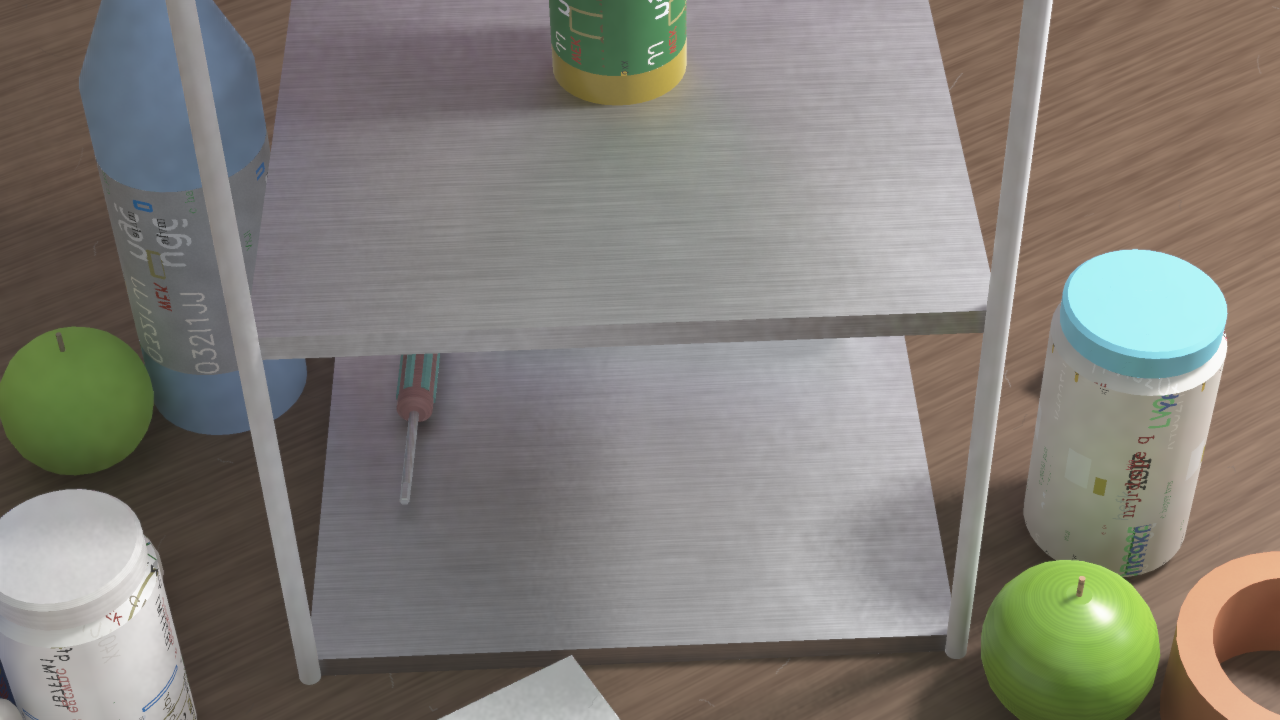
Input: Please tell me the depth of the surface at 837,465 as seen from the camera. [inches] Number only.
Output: 40.4
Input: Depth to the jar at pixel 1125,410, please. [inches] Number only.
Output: 35.8
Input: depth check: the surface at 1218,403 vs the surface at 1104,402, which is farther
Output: surface at 1218,403
